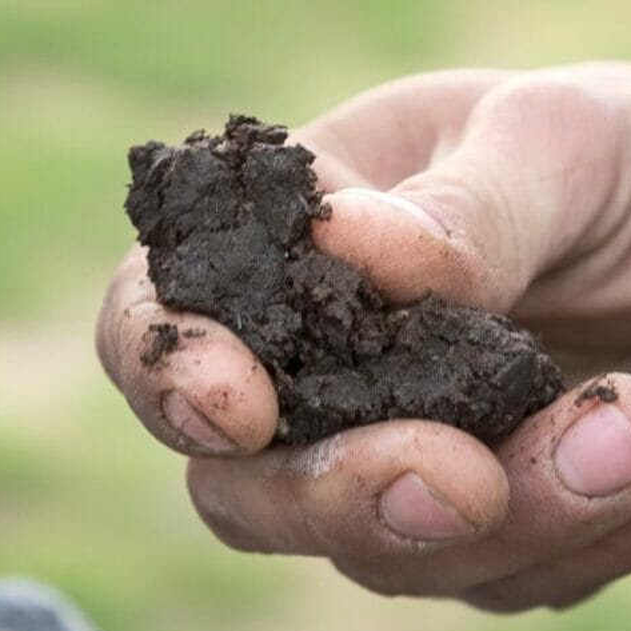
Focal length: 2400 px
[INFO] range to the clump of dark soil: 359 mm
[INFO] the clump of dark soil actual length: 70 mm
